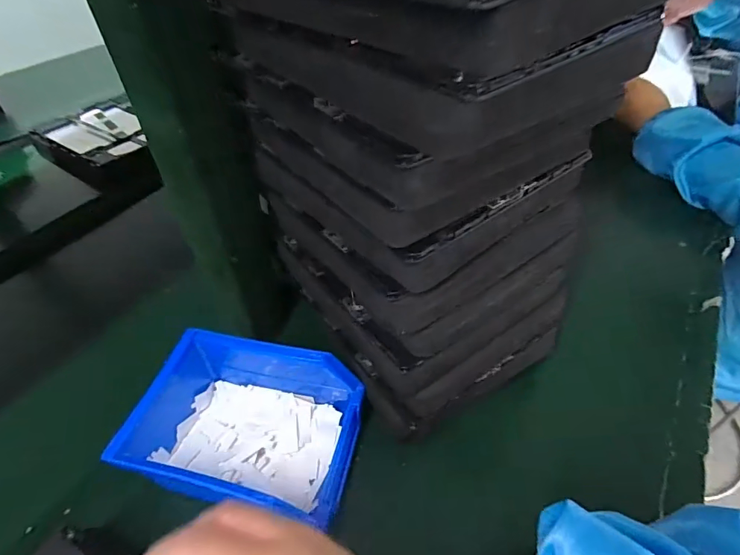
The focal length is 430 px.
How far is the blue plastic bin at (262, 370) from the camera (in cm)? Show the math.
Opposite edges: (110, 440), (342, 495)
True size: about 17.8 cm
Apparent size = sqrt((342 - 110)^2 + (495 - 440)^2) = 238 px
Distance from the camera = focal length * true size / apparent size = 430 * 17.8 / 238 = 32.2 cm
